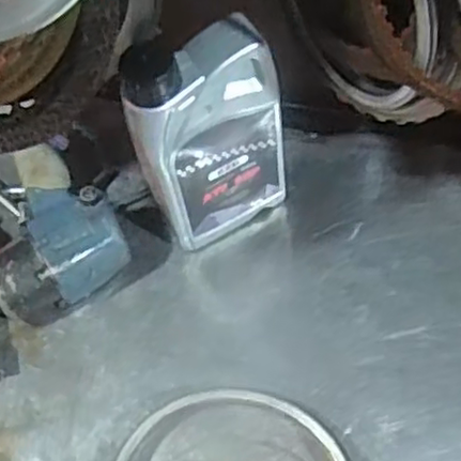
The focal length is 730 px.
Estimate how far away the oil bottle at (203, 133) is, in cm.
61.1
